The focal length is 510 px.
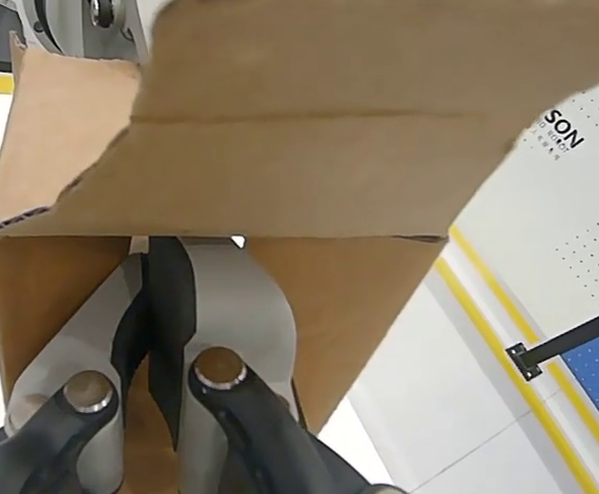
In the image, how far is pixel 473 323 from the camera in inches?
80.70

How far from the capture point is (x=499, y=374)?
6.485ft

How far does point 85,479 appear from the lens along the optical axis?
0.257 ft

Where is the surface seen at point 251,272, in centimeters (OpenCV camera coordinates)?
(-0.9, 0.6, 9.8)

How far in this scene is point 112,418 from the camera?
0.256ft

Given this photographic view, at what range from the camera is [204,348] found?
9.1cm

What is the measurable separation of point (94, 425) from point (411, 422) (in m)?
1.680

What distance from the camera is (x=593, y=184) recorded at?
1.848 metres

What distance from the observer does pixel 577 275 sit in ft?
6.286

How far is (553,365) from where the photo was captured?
6.462 feet

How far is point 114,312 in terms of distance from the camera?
0.313ft

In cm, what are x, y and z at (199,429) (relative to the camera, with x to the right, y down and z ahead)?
(-1.7, 3.1, 8.5)

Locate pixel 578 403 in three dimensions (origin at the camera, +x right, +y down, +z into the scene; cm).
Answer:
(89.9, 51.9, 192.7)
